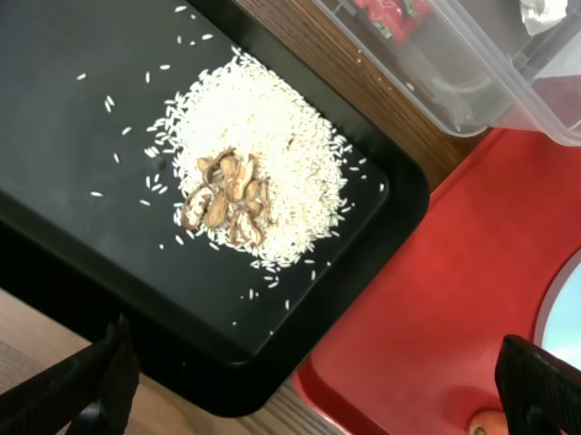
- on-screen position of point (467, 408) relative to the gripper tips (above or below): below
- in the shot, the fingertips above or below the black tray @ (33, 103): below
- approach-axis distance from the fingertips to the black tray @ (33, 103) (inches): 6
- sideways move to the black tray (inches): 6 left
